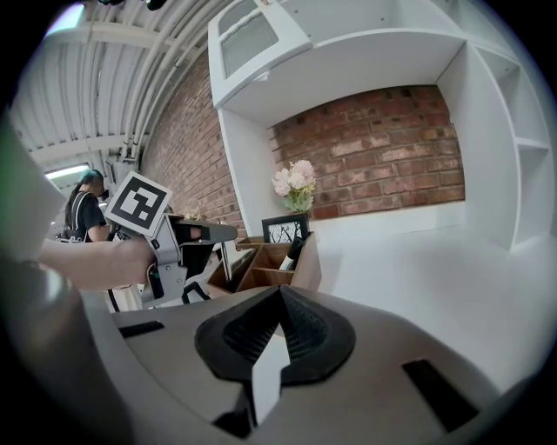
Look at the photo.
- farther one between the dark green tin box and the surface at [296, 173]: No dark green tin box visible.
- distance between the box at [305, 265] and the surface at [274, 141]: 577 mm.
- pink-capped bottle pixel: Not in frame.
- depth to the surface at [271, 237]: 306 mm.
